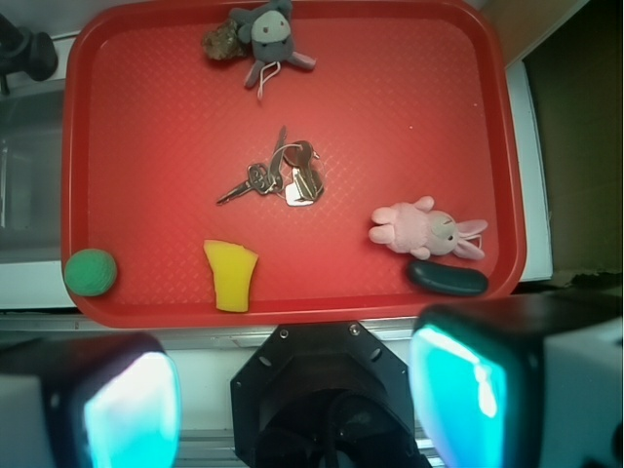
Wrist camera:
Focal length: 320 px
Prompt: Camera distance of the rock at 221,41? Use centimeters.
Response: ~27 centimeters

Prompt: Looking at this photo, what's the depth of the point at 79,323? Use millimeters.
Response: ~277 millimeters

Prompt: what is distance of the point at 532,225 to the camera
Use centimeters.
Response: ~29 centimeters

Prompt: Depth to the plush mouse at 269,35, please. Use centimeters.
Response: ~26 centimeters

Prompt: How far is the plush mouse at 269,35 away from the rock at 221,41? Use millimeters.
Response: ~44 millimeters

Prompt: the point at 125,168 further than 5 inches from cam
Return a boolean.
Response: true

